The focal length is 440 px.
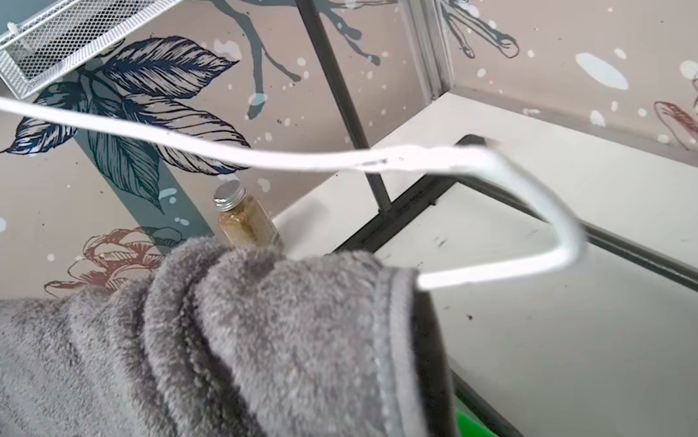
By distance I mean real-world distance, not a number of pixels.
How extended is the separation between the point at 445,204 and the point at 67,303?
459 millimetres

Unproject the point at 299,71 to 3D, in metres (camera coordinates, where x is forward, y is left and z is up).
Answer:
(0.685, 0.081, 0.217)

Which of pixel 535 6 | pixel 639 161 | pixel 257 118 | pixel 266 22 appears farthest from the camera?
pixel 257 118

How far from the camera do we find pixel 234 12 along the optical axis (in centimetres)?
60.2

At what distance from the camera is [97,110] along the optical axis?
55.4 cm

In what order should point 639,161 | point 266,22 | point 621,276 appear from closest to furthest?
point 621,276 → point 639,161 → point 266,22

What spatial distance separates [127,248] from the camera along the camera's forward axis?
2.121 ft

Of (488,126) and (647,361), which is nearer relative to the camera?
(647,361)

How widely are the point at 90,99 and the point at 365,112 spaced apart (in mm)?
440

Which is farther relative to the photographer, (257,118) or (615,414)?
(257,118)

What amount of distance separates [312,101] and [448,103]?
0.214 meters

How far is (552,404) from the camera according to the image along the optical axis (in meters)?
0.371

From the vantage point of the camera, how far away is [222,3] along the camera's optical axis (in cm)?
58.9

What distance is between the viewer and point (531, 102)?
679 mm

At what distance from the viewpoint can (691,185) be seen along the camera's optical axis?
18.68 inches

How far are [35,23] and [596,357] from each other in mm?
631

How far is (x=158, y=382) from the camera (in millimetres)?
122

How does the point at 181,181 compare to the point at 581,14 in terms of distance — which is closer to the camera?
the point at 581,14

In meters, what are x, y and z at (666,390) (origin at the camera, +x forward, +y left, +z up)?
(0.356, -0.220, -0.113)

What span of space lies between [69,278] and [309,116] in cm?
44.7

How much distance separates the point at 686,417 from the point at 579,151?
11.54 inches

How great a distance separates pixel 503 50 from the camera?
668 mm

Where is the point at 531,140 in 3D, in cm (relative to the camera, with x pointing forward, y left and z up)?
(59.6, -22.1, 9.2)
